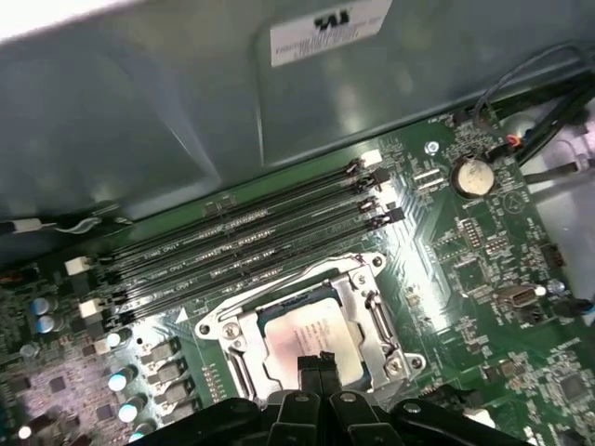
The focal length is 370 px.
- deeper object, the cpu at pixel (307, 334) vs the spot at (466, 66): cpu at pixel (307, 334)
- deeper object, the spot at (575, 166) vs the spot at (51, 291): spot at (575, 166)
- the spot at (347, 318) camera depth (inches): 7.2
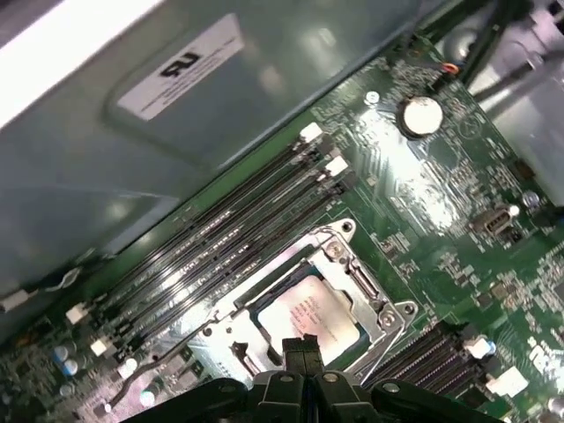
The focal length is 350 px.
- deeper object, the spot at (77, 156) vs the motherboard at pixel (440, 202): motherboard at pixel (440, 202)
- deeper object, the spot at (436, 187) vs the spot at (310, 355): spot at (436, 187)
- the cpu at pixel (308, 320) camera depth (inches): 7.1
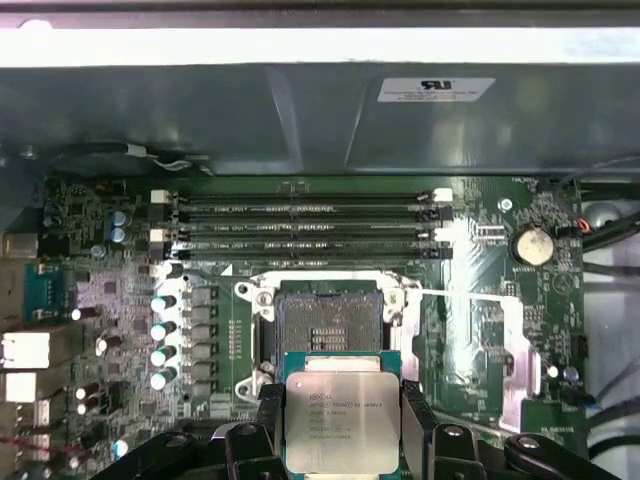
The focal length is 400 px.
- deeper object, the cpu at pixel (340, 420) vs the open socket at pixel (328, 319): open socket
- deeper object, the spot at (516, 110) vs the spot at (549, 195): spot at (549, 195)
- the spot at (225, 381) camera depth (inches): 8.6
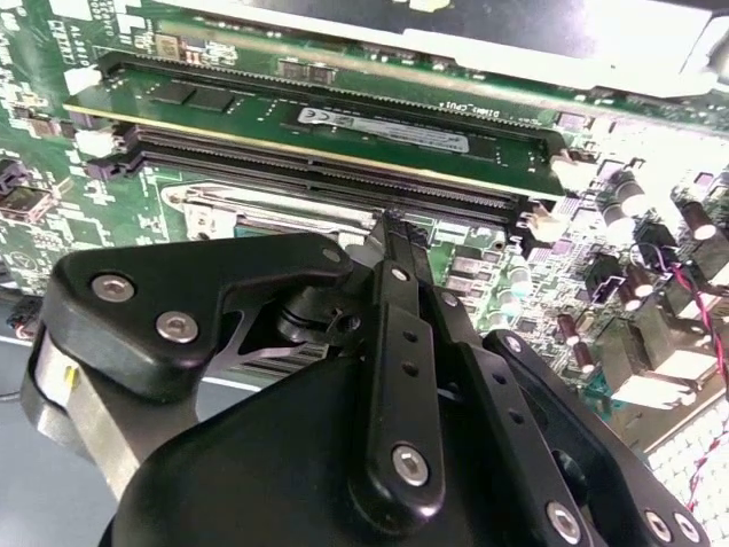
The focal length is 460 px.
- deeper object, the memory stick at pixel (342, 119) vs the spot at (86, 319): memory stick at pixel (342, 119)
- deeper object, the spot at (311, 376) vs the spot at (714, 197): spot at (714, 197)
- the spot at (88, 200) camera depth (inches): 7.2
